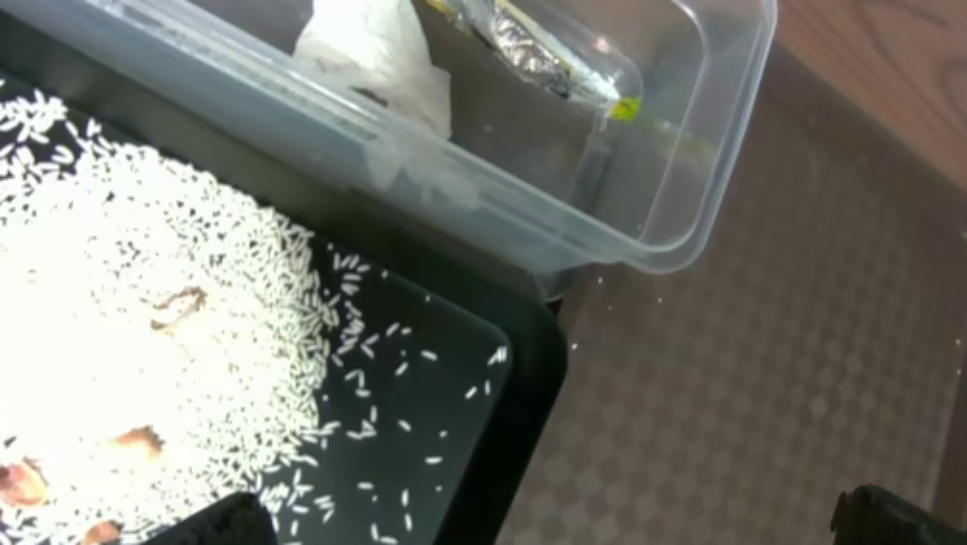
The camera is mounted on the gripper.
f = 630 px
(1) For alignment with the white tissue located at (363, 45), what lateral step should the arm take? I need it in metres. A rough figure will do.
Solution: left by 0.07 m
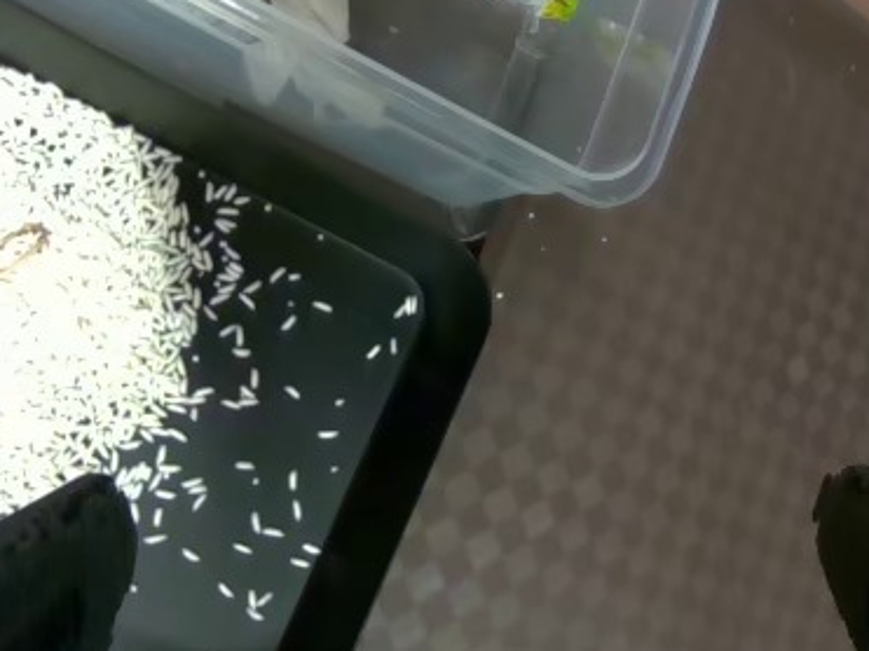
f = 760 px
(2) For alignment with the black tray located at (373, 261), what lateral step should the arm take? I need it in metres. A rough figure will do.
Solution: left by 0.04 m
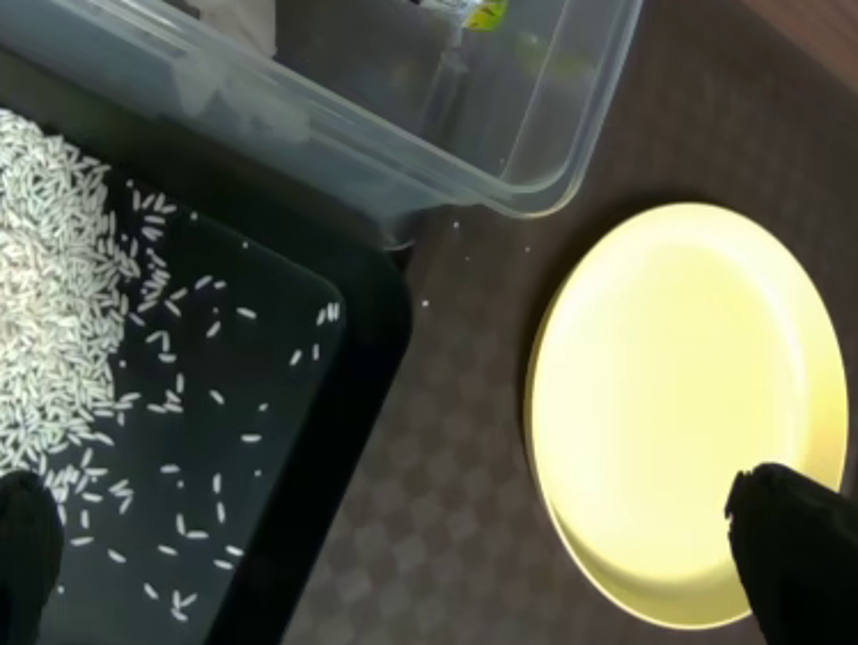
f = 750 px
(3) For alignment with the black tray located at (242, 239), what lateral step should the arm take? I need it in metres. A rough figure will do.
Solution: left by 0.05 m
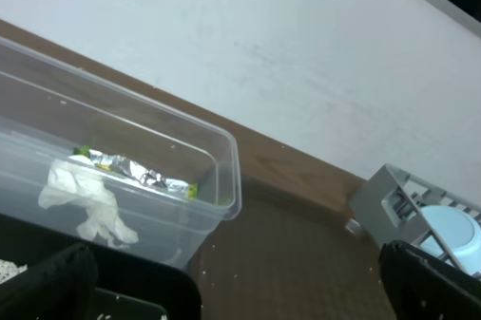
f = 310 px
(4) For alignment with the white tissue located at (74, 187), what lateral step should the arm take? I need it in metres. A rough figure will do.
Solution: left by 0.11 m
